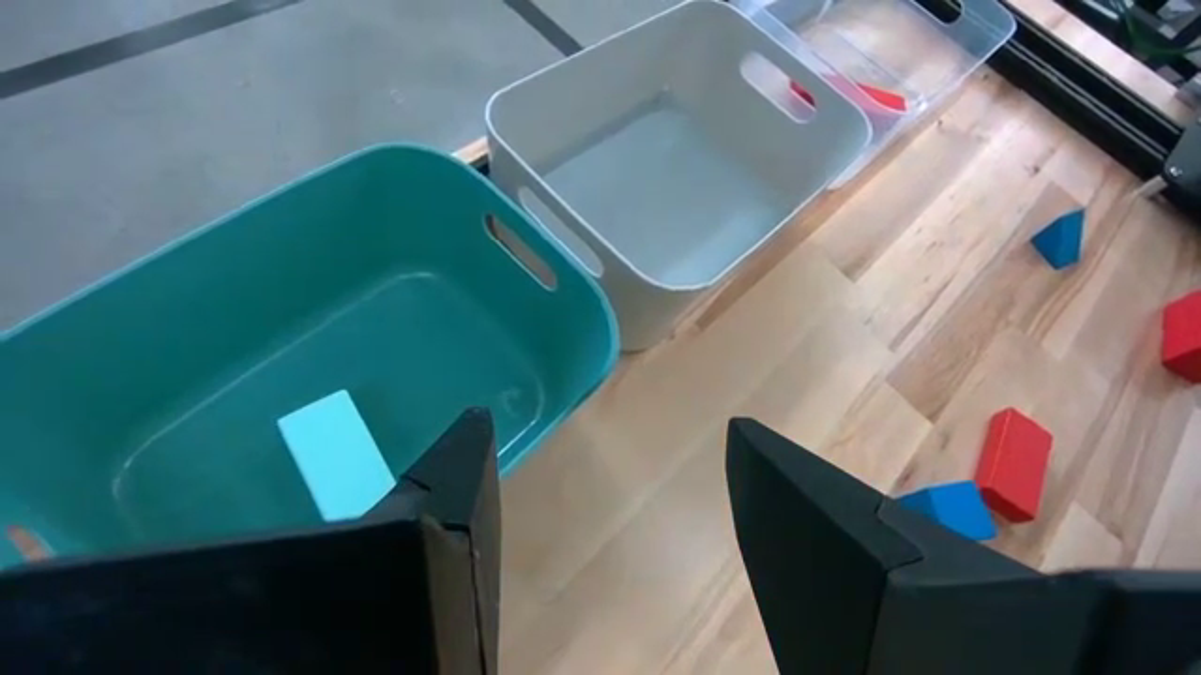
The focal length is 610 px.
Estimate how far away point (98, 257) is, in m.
1.16
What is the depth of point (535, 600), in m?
0.27
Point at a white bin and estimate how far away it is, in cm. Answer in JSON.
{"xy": [657, 160], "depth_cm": 40.1}
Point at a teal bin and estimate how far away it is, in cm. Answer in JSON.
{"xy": [381, 289], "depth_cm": 31.4}
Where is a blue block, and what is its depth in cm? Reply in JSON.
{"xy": [1057, 242], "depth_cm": 44.6}
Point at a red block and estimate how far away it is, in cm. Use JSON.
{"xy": [1010, 469], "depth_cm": 33.9}
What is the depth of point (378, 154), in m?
0.27
